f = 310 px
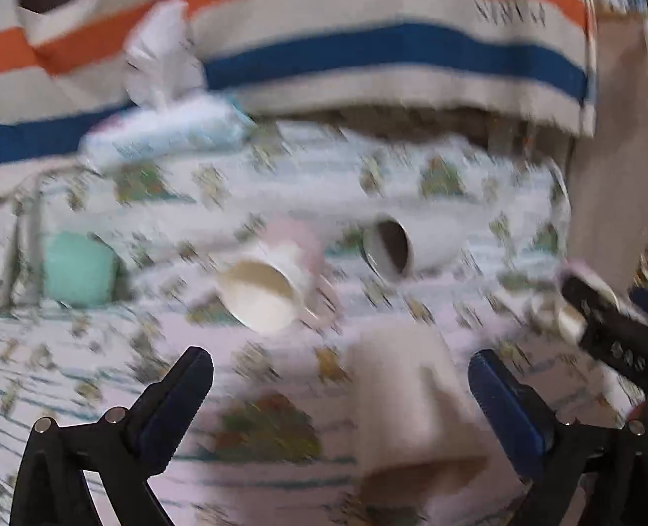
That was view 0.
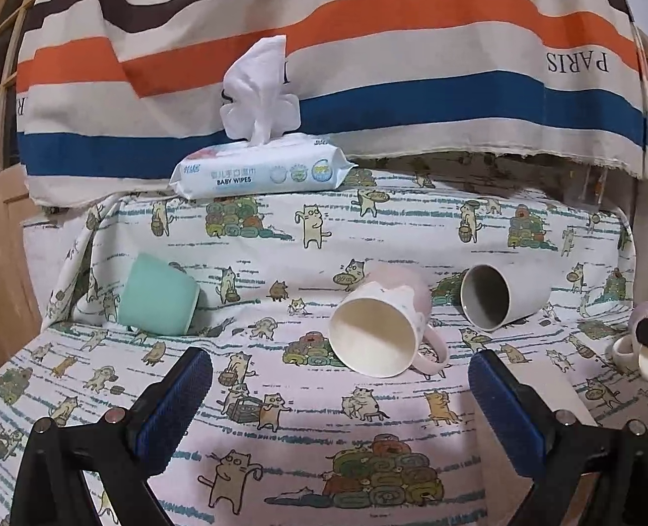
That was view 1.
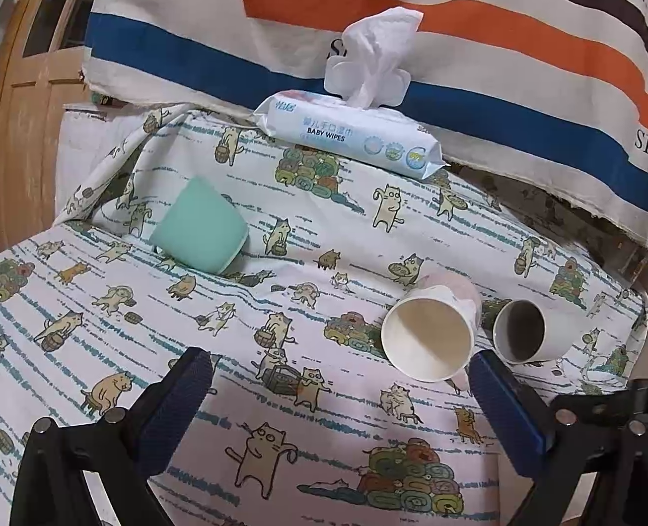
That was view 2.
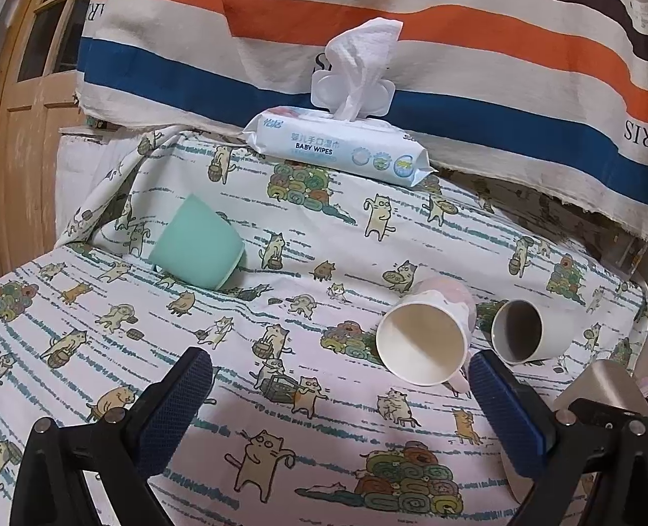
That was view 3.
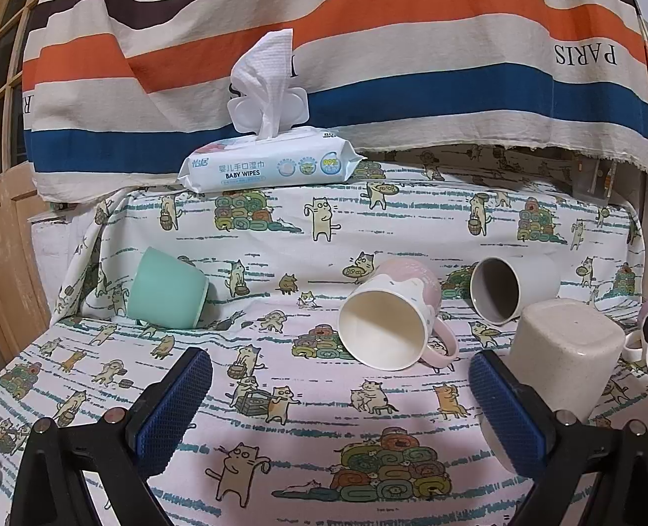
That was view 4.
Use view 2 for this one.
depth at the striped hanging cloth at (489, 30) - 0.267m
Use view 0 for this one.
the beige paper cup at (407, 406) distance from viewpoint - 0.140m
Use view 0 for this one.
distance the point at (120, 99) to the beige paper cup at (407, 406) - 0.485m
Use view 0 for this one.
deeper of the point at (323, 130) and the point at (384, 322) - the point at (323, 130)
